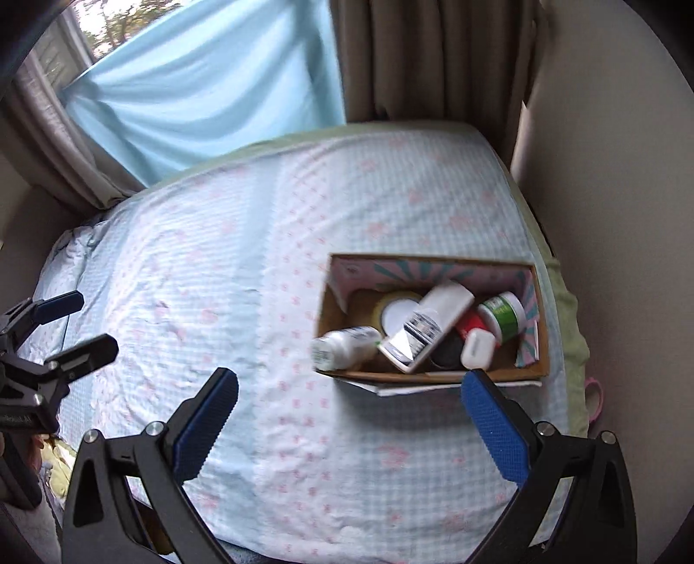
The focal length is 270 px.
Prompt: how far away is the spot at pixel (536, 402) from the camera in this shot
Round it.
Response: approximately 13 inches

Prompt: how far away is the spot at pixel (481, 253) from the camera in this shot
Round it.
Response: approximately 18 inches

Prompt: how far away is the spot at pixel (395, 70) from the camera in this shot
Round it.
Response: approximately 21 inches

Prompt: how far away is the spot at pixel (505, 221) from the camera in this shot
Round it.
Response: approximately 18 inches

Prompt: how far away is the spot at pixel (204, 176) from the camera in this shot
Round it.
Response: approximately 27 inches

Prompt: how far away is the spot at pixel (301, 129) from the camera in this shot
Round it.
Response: approximately 36 inches

